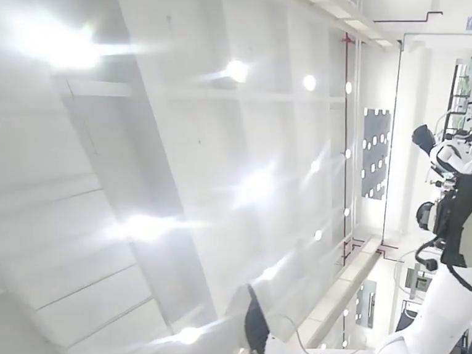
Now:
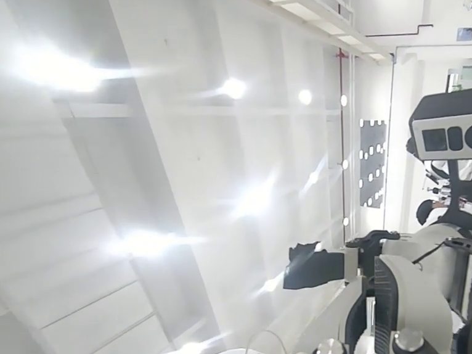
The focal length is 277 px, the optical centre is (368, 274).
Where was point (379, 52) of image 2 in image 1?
[387, 38]
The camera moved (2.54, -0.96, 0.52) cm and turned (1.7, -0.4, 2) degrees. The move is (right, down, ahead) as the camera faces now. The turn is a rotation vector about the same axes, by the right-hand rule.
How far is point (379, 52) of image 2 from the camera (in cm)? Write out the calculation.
In image 1: (387, 38)
Lens distortion: small
Without the rotation = (387, 38) rotated by (-1.7, 0.4, -2) degrees = (381, 51)
Shift in x = 381 − 379 = 2 px, too small to triangulate
Depth ≈ 600.2 cm
